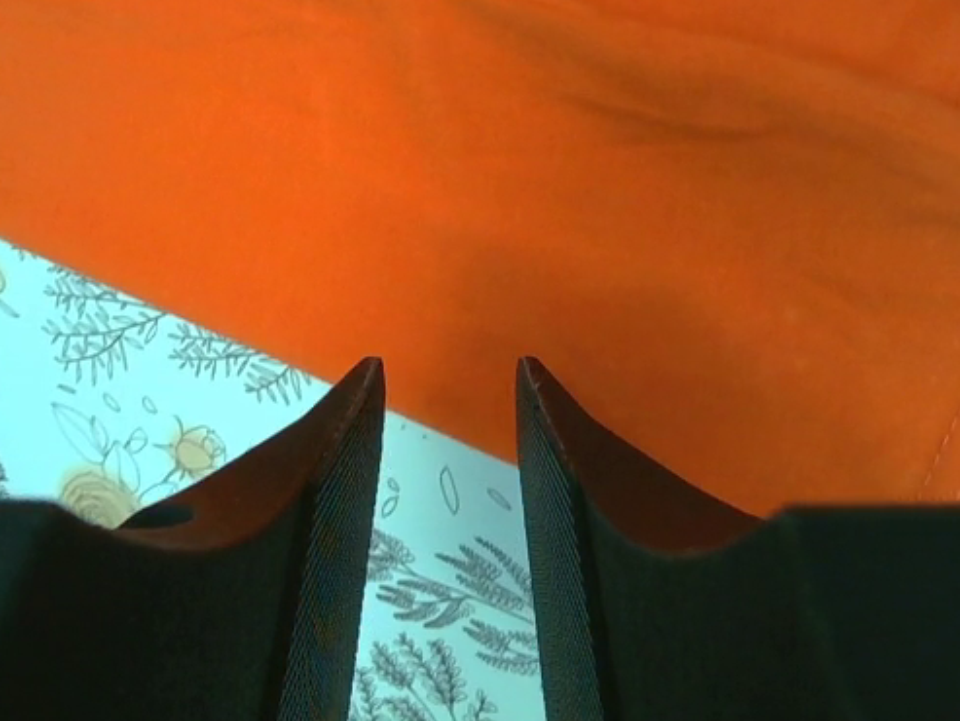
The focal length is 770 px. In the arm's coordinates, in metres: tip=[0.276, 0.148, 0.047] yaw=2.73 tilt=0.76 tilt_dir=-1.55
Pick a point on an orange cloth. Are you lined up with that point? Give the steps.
Orange cloth: at (676, 100)
Going straight down, the gripper lands at: (505, 328)
Offset right in the image ≈ 0.037 m
Offset up in the image ≈ 0.052 m
Image right, in the arm's axes = (cos(yaw), sin(yaw)) = (cos(2.73), sin(2.73)) = (-0.916, 0.400)
Image up, in the arm's axes = (-sin(yaw), cos(yaw)) = (-0.400, -0.916)
Move = offset right × image right + offset up × image up = 0.037 × (-0.916, 0.400) + 0.052 × (-0.400, -0.916) = (-0.055, -0.033) m
Goal = tip + move = (0.276, 0.148) + (-0.055, -0.033) = (0.221, 0.115) m
Length of the move = √((-0.055)² + (-0.033)²) = 0.064 m
Lined up (within 0.02 m)? 0.064 ≥ 0.02, so no
